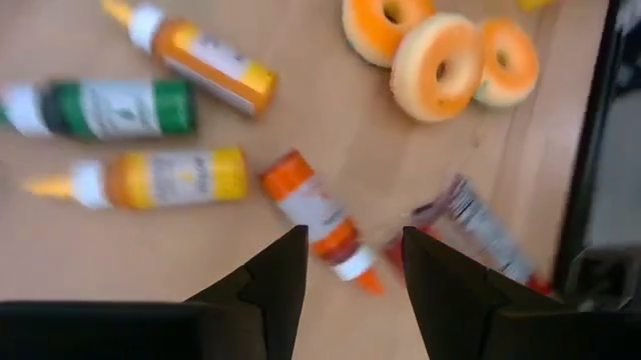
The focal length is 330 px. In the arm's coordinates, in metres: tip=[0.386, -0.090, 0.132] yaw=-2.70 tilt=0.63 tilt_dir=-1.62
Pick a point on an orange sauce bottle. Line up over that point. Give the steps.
Orange sauce bottle: pixel (318, 220)
Spot straight below the gripper: (277, 244)
Error right in the picture ≈ 0.022 m
Error up in the picture ≈ 0.015 m
Picture right, in the arm's axes = (cos(yaw), sin(yaw)) = (cos(-2.70), sin(-2.70)) = (-0.904, -0.427)
Picture up, in the arm's axes = (-sin(yaw), cos(yaw)) = (0.427, -0.904)
Move = error right × picture right + error up × picture up = 0.022 × (-0.904, -0.427) + 0.015 × (0.427, -0.904) = (-0.013, -0.023) m
Target = tip + move = (0.386, -0.090) + (-0.013, -0.023) = (0.373, -0.113) m
Length of the move = √((-0.013)² + (-0.023)²) = 0.026 m
Already lined up (within 0.02 m)? 0.026 ≥ 0.02, so no
